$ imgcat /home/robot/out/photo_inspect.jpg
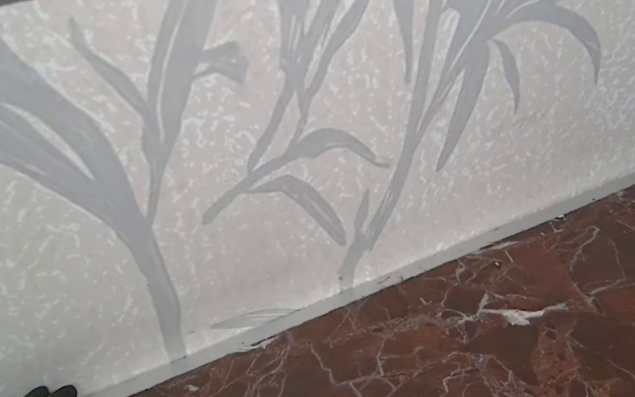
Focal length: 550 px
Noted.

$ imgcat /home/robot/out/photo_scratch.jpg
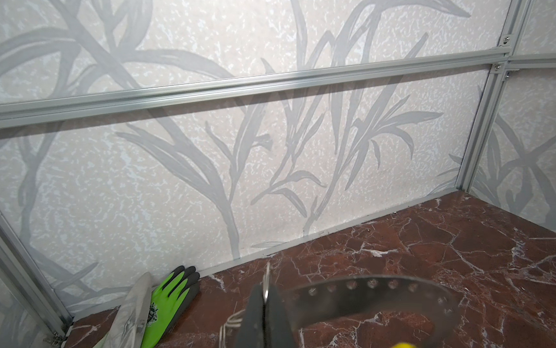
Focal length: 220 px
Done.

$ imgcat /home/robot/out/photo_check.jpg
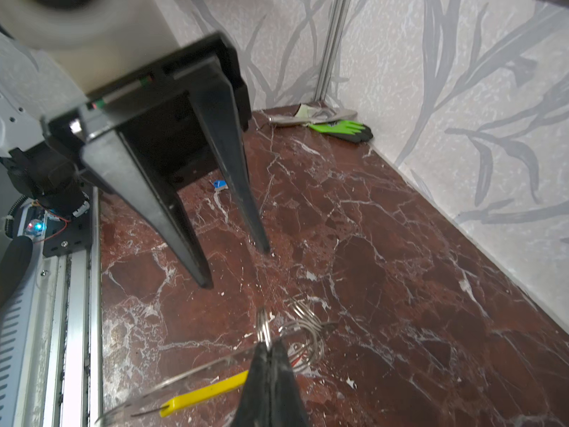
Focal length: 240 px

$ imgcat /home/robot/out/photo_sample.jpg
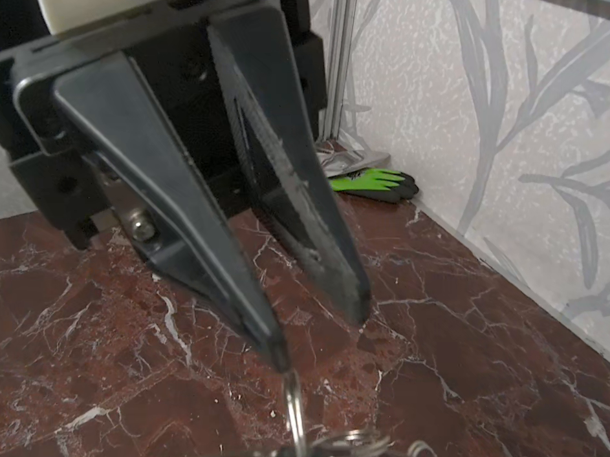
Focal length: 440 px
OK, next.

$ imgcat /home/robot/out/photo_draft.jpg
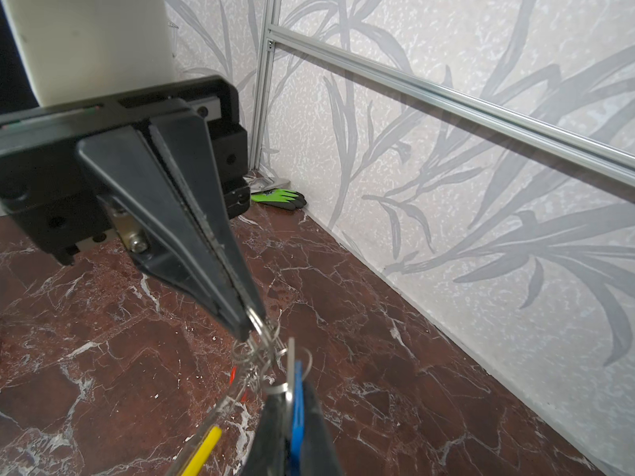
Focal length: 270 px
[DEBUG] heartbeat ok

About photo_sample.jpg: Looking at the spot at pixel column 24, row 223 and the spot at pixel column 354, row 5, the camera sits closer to the spot at pixel column 24, row 223.
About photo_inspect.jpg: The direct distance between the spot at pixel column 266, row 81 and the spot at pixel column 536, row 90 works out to 13.6 in.
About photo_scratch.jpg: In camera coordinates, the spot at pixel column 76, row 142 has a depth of 14.0 in.
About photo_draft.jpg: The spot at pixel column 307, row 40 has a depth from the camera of 26.9 in.
